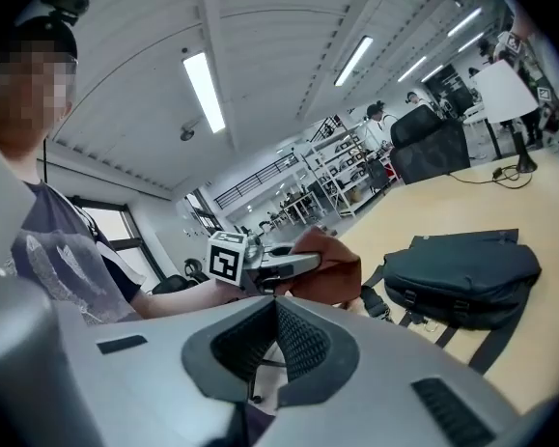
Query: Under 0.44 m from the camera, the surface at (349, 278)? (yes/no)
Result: yes
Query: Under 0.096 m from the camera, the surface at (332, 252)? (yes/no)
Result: no
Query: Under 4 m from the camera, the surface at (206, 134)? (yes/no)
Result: yes
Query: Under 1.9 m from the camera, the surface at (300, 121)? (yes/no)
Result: no
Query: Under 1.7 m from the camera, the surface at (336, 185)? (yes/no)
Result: no
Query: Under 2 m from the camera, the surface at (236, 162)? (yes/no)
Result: no
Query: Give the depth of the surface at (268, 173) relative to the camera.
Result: ~4.01 m
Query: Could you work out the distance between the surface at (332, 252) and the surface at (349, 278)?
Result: ~0.07 m
